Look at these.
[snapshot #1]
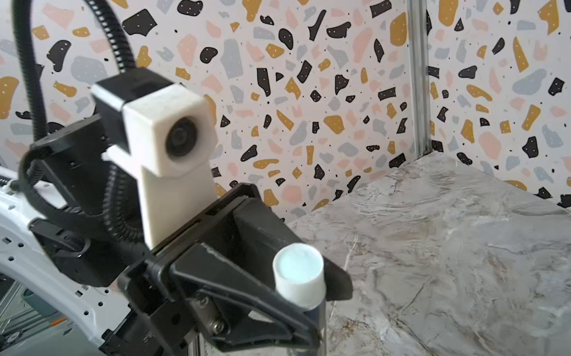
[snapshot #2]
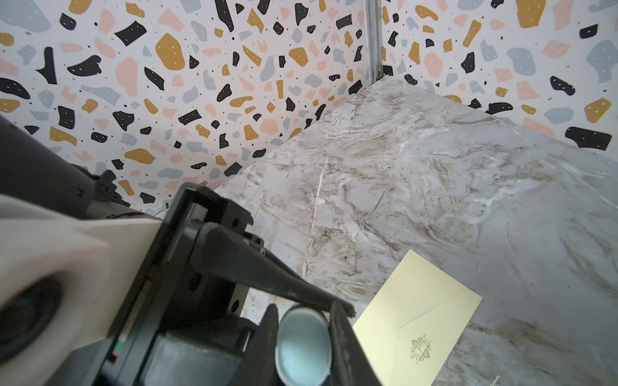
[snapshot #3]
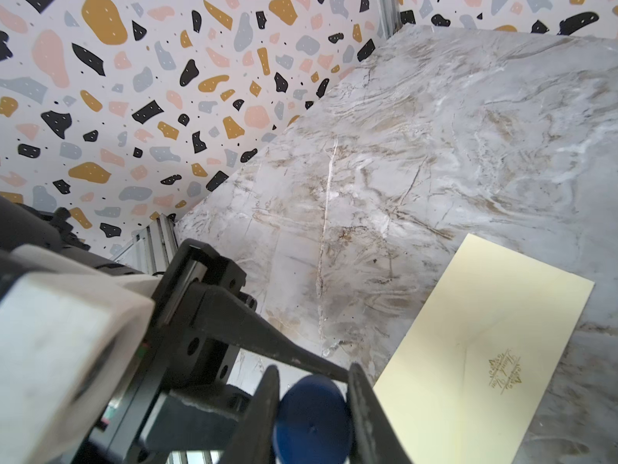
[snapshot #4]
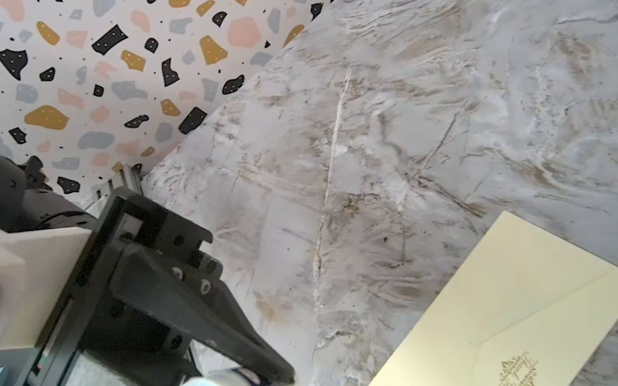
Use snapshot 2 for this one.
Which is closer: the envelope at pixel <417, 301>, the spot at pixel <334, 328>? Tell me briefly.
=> The closer one is the spot at pixel <334, 328>.
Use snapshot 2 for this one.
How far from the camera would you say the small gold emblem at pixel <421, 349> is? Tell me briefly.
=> Estimated at 0.298 m.
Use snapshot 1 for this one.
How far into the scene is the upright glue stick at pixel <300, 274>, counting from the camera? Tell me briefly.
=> I'd estimate 0.126 m.
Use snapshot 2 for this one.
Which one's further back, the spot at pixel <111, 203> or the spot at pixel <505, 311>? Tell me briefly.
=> That's the spot at pixel <505, 311>.
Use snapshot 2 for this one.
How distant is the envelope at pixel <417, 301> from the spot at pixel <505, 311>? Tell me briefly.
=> That's roughly 0.107 m.
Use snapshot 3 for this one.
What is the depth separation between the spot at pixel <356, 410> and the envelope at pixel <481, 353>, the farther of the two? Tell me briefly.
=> 0.169 m more distance.
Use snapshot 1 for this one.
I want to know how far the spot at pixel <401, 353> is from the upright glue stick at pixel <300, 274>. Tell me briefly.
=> Around 0.376 m.
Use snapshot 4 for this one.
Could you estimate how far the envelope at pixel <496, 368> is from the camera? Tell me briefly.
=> It's roughly 0.339 m from the lens.
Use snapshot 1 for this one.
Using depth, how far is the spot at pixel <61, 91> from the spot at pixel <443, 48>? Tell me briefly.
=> Close to 0.815 m.
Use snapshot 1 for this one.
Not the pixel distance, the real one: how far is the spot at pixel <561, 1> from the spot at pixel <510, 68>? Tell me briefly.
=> The distance is about 0.118 m.
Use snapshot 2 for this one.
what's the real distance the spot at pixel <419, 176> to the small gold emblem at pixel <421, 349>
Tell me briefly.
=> 0.294 m
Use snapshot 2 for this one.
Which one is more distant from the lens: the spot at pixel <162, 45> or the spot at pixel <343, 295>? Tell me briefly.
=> The spot at pixel <162, 45> is farther.
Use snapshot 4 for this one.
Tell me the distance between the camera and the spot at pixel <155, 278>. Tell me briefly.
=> Maybe 0.159 m.
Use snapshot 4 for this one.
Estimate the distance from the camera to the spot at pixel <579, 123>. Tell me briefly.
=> About 0.413 m from the camera.
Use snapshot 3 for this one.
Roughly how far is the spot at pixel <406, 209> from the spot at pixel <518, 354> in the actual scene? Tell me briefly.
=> Looks like 0.189 m.
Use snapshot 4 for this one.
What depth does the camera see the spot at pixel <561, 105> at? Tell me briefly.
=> The spot at pixel <561, 105> sits about 0.430 m away.
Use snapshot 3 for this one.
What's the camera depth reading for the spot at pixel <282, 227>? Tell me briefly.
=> The spot at pixel <282, 227> sits about 0.438 m away.
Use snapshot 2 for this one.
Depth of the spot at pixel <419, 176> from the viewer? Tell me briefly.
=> That's 0.457 m.
